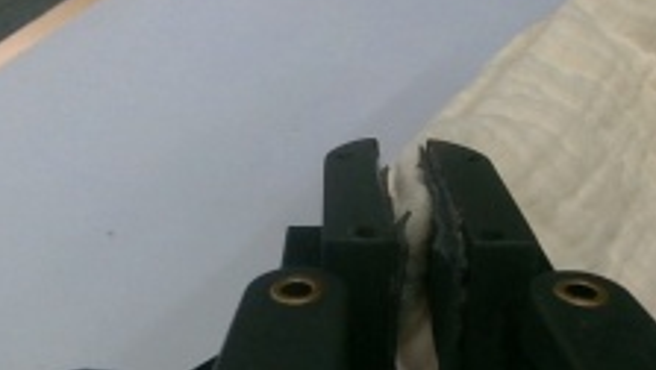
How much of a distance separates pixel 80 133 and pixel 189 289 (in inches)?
4.09

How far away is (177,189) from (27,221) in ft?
0.213

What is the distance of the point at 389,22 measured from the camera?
1.079ft

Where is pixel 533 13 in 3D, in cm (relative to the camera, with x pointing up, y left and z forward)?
(8.7, -10.5, 32.3)

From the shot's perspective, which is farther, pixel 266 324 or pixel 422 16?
pixel 422 16

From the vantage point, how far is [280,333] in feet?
0.228

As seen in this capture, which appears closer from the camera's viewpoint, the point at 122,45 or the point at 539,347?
the point at 539,347

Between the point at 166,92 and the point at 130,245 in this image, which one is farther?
the point at 166,92

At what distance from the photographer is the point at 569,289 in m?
0.076

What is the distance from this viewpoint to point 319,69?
1.030 feet

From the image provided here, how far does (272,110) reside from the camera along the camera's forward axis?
302 millimetres

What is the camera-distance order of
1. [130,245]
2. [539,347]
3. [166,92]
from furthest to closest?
[166,92] → [130,245] → [539,347]

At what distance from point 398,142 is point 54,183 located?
6.07 inches

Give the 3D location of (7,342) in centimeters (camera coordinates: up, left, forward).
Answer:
(-6.0, 12.2, 24.7)

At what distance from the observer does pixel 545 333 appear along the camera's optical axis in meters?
0.069

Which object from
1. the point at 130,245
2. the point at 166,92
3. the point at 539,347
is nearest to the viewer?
the point at 539,347

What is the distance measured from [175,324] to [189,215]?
49 mm

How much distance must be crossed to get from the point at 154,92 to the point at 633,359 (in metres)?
0.286

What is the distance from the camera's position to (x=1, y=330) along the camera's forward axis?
0.821 feet

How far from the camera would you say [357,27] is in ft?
1.076

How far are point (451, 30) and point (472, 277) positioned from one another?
258 millimetres

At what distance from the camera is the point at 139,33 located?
342 mm

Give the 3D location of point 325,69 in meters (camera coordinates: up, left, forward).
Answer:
(0.056, 0.001, 0.314)
